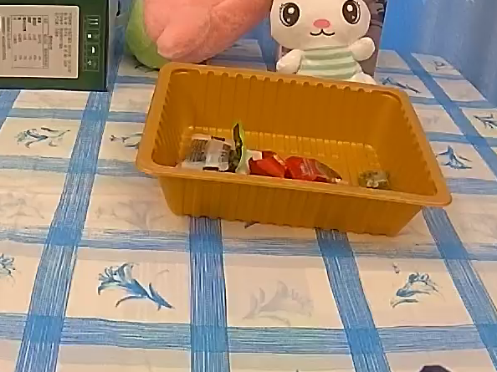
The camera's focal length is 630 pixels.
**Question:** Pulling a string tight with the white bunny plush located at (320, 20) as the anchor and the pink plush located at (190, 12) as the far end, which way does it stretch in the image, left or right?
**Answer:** Left

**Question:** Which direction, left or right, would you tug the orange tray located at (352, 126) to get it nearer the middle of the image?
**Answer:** Left

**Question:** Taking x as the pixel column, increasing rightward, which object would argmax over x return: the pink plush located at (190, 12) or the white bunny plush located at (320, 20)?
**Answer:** The white bunny plush

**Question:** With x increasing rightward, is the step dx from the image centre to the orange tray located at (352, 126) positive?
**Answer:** Yes

